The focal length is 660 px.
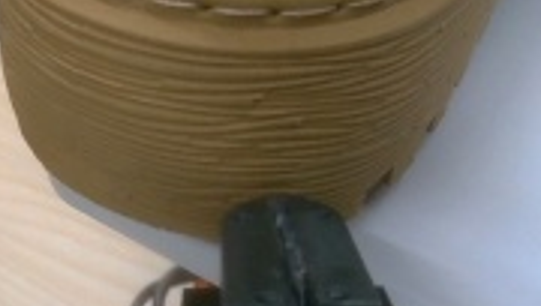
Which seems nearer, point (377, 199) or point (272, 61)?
point (272, 61)

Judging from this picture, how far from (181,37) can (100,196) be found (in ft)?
0.15

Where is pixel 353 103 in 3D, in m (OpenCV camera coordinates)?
(0.013, -0.008, 0.108)

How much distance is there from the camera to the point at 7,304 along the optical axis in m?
0.31

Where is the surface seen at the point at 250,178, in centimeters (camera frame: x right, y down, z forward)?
(-0.3, 0.4, 9.7)

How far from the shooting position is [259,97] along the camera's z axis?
3.82 inches

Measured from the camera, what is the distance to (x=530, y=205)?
117 mm

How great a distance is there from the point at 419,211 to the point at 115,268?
238 mm

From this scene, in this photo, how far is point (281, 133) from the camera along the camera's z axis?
98mm

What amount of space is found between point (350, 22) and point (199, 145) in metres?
0.03

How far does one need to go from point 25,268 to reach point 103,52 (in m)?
0.27

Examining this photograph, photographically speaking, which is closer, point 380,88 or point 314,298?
point 314,298

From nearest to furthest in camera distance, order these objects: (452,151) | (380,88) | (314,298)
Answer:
(314,298)
(380,88)
(452,151)

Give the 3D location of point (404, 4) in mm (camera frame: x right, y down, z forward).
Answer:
(21, -23, 107)

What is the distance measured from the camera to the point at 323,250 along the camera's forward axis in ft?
0.28

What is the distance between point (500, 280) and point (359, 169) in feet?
0.09

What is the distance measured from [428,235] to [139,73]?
56mm

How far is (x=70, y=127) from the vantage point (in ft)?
0.39

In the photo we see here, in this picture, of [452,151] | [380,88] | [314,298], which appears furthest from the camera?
[452,151]

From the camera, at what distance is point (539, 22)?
170 mm

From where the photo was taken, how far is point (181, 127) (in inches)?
4.34

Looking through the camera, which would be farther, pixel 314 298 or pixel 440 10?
pixel 440 10

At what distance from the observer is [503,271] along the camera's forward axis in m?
0.10
